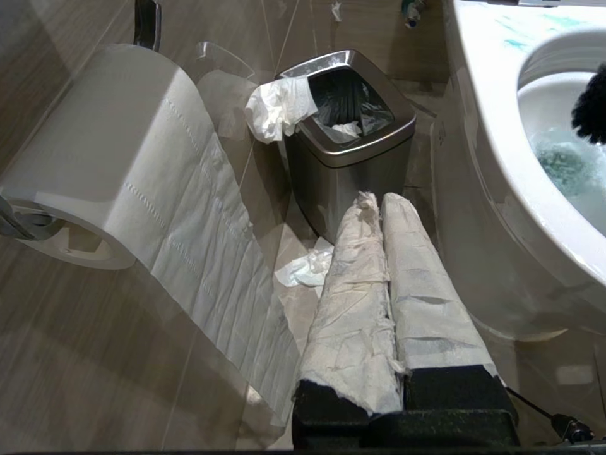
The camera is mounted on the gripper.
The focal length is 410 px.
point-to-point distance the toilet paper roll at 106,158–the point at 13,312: 12.8cm
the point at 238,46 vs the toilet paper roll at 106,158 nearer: the toilet paper roll at 106,158
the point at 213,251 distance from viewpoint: 28.3cm
